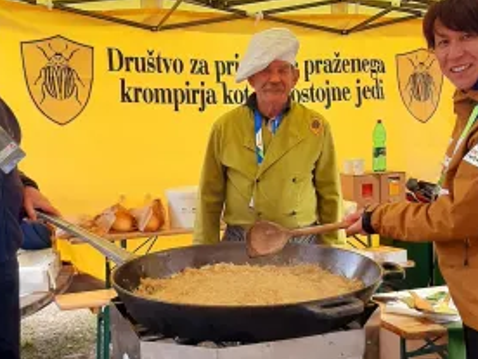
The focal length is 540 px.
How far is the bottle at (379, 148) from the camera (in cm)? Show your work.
Edges: (379, 119), (379, 172)
True size ≈ 34.0 cm
Apparent size = 172 − 119 = 53 px
Depth = focal length × true size / apparent size = 540 × 34.0 / 53 = 346.4 cm
